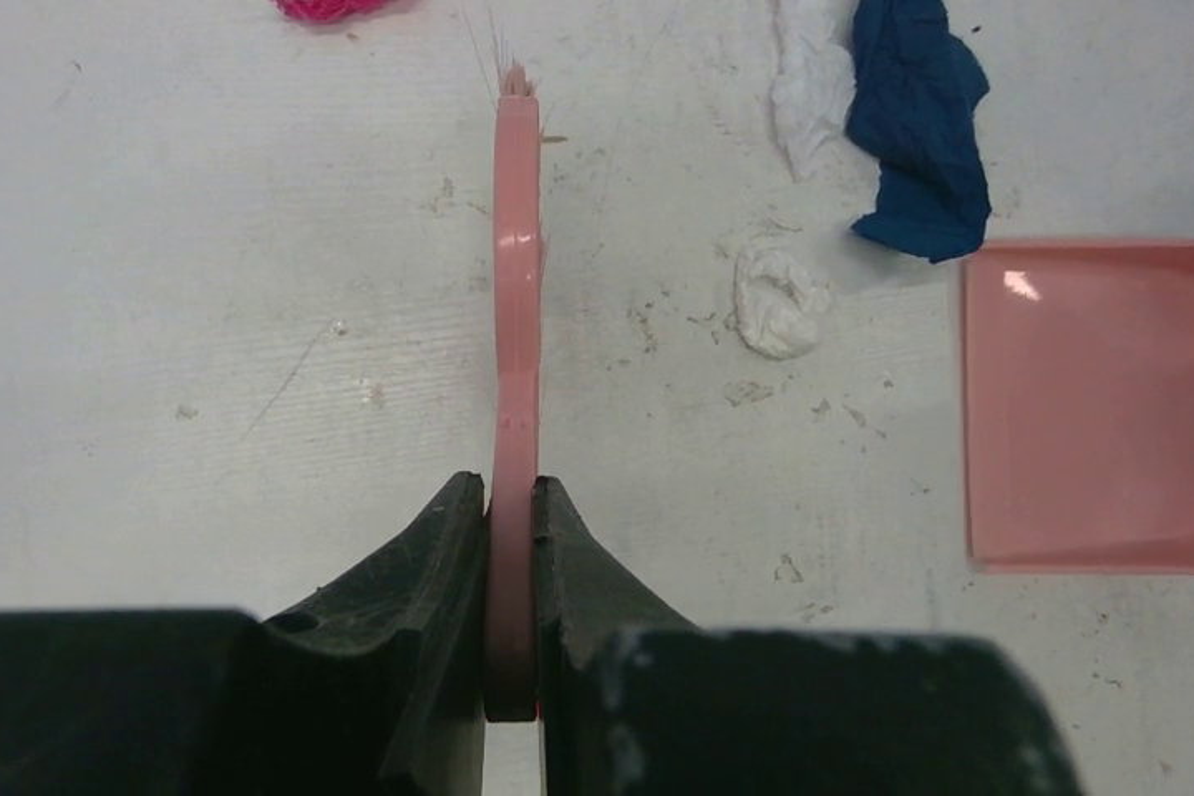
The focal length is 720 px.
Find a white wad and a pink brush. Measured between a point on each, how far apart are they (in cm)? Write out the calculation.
White wad: pixel (780, 299), depth ≈ 30.9 cm
Pink brush: pixel (513, 267), depth ≈ 13.9 cm
Difference across the image ≈ 11.2 cm
Depth difference = 30.9 - 13.9 = 17.0 cm
Straight-line distance = √(difference across the image² + depth difference²) = √(11.2² + 17.0²) = 20.4 cm
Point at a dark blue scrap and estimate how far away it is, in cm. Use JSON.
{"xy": [922, 125], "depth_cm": 30.4}
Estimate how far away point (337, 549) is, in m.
0.298
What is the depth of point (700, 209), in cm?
31.9
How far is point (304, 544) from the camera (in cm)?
29.7
